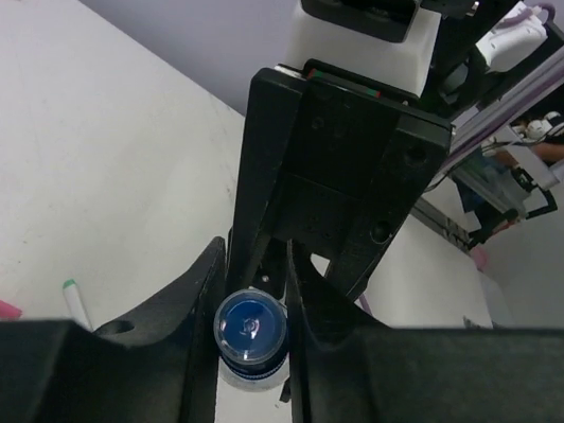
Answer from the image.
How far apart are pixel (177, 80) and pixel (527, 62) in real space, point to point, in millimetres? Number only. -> 523
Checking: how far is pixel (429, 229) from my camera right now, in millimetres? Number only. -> 976
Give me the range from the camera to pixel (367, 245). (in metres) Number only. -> 0.171
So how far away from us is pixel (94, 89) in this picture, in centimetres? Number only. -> 57.3
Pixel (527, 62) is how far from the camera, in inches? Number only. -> 17.6
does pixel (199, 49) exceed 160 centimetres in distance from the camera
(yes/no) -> No
